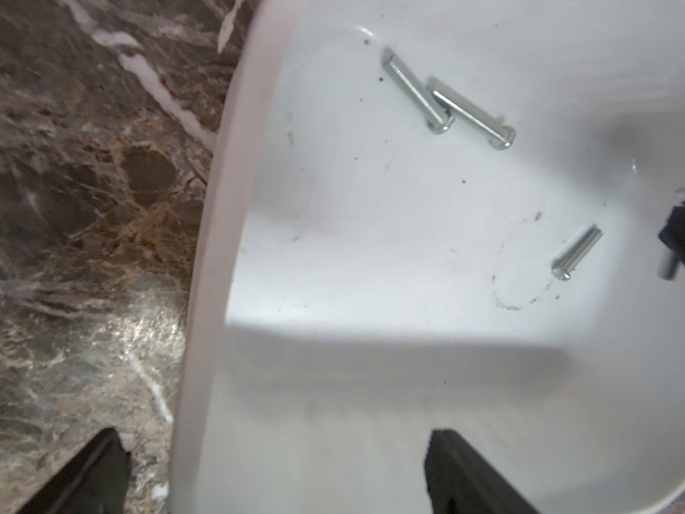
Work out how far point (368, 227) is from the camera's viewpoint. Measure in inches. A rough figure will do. Around 6 in
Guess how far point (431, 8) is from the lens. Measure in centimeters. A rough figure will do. Around 13 cm
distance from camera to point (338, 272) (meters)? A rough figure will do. Around 0.15 m
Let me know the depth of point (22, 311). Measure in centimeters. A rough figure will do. Around 10 cm
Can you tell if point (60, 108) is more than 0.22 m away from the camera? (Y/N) N
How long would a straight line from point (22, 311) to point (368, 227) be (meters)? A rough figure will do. Around 0.12 m
